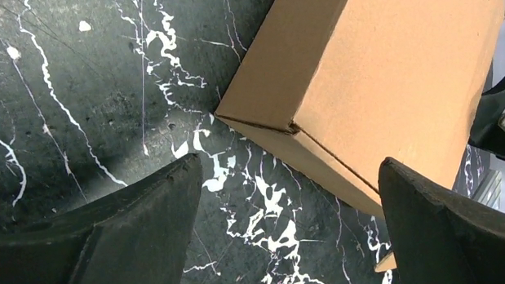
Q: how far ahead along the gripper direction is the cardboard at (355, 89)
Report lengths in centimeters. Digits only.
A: 5.1
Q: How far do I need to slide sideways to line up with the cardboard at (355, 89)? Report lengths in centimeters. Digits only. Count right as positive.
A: +3.4
